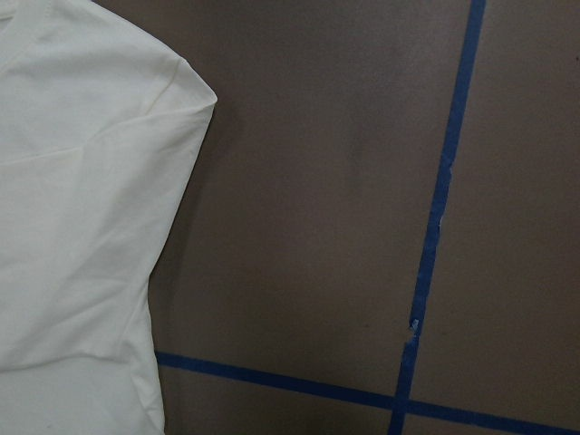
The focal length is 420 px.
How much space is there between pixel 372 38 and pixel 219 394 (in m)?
0.281

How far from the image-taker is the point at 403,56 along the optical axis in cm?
30.0

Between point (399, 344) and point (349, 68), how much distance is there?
0.202m

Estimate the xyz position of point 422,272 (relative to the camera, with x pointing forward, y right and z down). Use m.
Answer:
(0.300, 0.094, 0.040)

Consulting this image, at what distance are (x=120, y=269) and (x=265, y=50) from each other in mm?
191

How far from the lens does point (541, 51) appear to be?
296 mm

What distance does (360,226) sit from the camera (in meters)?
0.302

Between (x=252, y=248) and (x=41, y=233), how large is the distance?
0.513ft

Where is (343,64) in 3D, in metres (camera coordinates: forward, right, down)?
(0.302, 0.038, -0.109)

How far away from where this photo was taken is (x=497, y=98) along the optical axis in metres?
0.297

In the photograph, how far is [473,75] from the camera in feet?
0.977

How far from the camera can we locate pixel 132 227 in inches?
12.11

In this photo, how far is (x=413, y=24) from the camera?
30.0 centimetres

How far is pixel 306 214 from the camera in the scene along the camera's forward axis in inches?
11.96

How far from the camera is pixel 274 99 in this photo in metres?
0.305

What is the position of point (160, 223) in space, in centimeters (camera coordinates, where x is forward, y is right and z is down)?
(30.6, -9.5, 0.5)

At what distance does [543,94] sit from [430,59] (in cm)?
8.3

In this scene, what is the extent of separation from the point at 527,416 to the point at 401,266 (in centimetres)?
13.9
